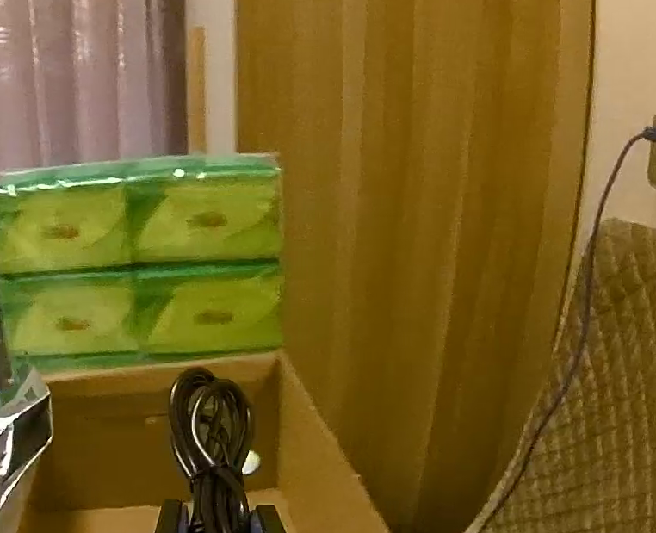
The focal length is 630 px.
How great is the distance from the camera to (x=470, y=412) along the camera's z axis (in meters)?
0.976

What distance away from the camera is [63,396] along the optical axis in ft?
1.419

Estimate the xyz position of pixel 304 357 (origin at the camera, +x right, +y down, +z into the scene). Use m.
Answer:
(-0.032, 0.123, 0.868)

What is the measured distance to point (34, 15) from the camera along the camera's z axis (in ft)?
4.419

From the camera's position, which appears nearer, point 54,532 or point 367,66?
point 54,532

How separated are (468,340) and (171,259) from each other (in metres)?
0.523

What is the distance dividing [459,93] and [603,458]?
488 millimetres

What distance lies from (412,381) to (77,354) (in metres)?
0.518

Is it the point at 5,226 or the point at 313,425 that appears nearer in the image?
the point at 313,425

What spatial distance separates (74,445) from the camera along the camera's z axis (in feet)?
1.471

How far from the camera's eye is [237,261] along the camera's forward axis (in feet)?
1.834

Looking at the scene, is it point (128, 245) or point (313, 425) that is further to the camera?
point (128, 245)

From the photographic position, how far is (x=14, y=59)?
1368 millimetres

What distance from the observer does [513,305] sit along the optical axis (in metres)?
0.933

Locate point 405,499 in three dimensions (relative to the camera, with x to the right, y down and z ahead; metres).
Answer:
(0.133, 0.372, 0.997)

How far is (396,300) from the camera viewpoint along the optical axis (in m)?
0.875

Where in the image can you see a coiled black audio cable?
(213, 451)

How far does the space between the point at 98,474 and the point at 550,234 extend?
707mm
